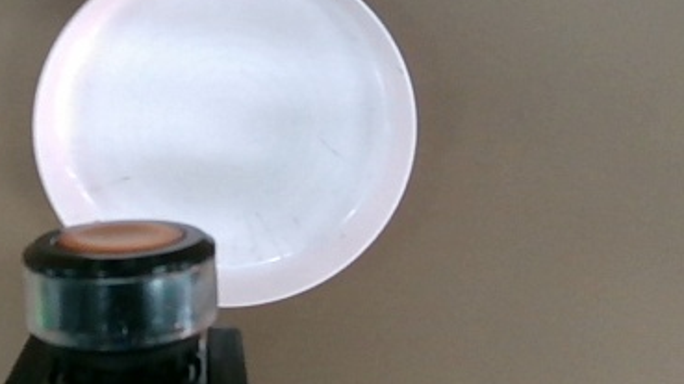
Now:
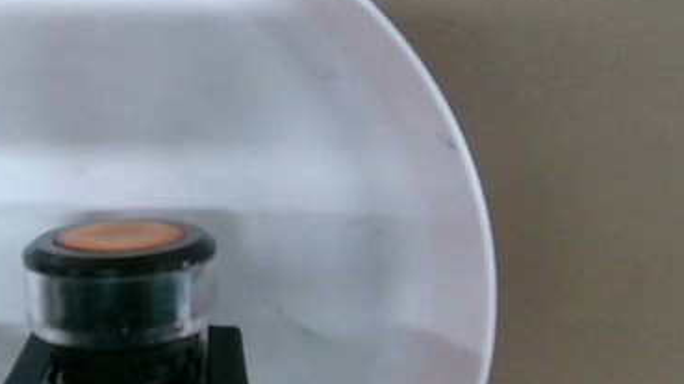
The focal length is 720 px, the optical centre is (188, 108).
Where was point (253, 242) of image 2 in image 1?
[314, 105]
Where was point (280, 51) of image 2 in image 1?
[333, 22]
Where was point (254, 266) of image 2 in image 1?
[314, 116]
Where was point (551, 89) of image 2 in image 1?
[456, 47]
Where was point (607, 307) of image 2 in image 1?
[477, 150]
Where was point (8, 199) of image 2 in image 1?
[209, 79]
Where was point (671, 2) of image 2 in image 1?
[514, 11]
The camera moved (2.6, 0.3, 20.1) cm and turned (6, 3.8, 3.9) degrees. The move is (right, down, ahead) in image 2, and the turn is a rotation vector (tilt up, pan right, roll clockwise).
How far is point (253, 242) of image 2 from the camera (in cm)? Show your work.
Match in image 1: (314, 105)
Lens distortion: small
With the camera's turn undone = (314, 105) rotated by (-6, -3.8, -3.9) degrees = (268, 173)
Disparity in y = 173 - 242 = -69 px
Pixels from centre = 173 - 108 = 65 px
Depth = (focal length × move down - pixels from centre × move ahead) / disparity = (720 × 0.3 - 65 × 20.1) / (-69) = (216 - 1306.5) / (-69) = -1090.5 / (-69) = 15.8 cm
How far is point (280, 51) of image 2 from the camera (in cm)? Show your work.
Match in image 1: (333, 22)
Lens distortion: small
With the camera's turn undone = (333, 22) rotated by (-6, -3.8, -3.9) degrees = (279, 90)
Disparity in y = 90 - 51 = 39 px
Pixels from centre = 90 - 108 = -18 px
Depth = (focal length × move down - pixels from centre × move ahead) / disparity = (720 × 0.3 - (-18) × 20.1) / 39 = (216 - (-361.8)) / 39 = 577.8 / 39 = 14.8 cm
